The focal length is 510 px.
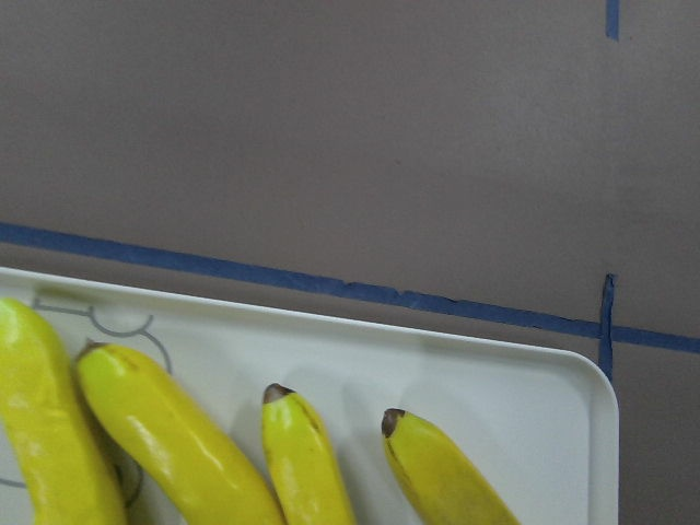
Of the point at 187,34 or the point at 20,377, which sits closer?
the point at 20,377

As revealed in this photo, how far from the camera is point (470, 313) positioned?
300 millimetres

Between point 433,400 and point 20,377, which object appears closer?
point 20,377

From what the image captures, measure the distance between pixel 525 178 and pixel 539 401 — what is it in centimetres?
13.7

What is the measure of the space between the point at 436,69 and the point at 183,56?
155mm

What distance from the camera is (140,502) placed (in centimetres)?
24.9

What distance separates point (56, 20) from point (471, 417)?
0.32 m

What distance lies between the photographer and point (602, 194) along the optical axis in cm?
33.2

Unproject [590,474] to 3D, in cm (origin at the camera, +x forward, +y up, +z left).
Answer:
(29.4, -12.1, -13.9)

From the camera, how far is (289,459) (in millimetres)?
232

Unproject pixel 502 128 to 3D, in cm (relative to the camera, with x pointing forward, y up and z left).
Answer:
(32.6, 8.8, -9.7)

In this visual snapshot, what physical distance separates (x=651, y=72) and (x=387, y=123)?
20.2cm

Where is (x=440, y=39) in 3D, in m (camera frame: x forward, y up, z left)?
(0.329, 0.146, -0.058)

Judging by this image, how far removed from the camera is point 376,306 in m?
0.29

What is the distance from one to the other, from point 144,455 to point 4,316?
0.295 feet

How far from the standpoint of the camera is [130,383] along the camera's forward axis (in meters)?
0.23

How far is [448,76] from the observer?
32.5 centimetres

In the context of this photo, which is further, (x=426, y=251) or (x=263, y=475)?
(x=426, y=251)

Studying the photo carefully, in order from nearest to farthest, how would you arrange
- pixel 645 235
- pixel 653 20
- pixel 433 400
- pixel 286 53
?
pixel 433 400, pixel 286 53, pixel 645 235, pixel 653 20

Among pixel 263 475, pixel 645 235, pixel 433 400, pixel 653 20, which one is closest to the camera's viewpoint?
pixel 263 475

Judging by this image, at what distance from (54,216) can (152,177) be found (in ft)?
0.17

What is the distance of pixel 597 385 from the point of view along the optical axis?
0.978ft

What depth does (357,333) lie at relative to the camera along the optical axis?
279 millimetres
